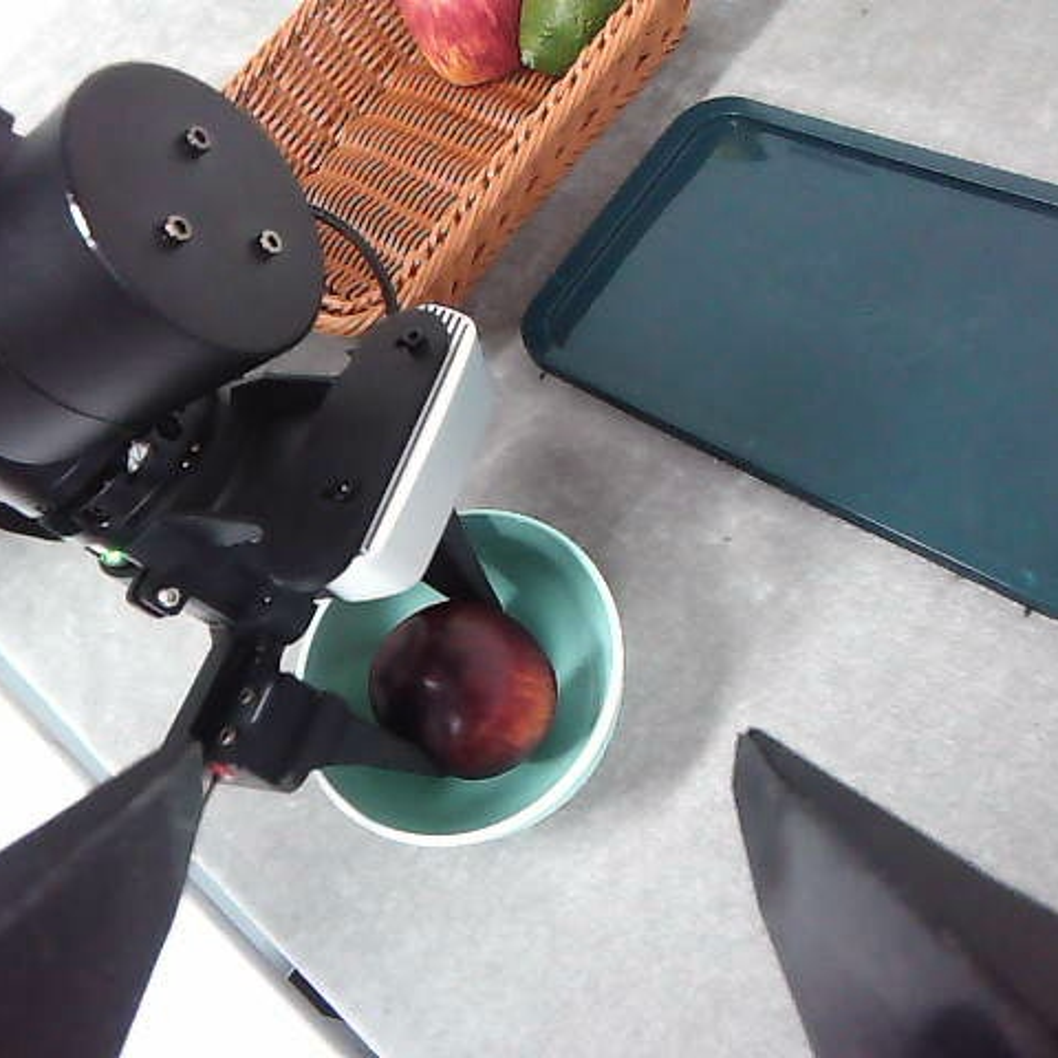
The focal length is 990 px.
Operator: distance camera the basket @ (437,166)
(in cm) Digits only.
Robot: 51.5
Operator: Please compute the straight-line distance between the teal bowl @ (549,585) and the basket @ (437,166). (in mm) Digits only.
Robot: 276
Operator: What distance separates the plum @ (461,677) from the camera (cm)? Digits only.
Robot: 29.7
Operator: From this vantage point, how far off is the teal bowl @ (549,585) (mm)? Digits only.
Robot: 337
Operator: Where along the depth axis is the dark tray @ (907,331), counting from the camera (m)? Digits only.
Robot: 0.392
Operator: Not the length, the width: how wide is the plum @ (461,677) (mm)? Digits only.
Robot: 57
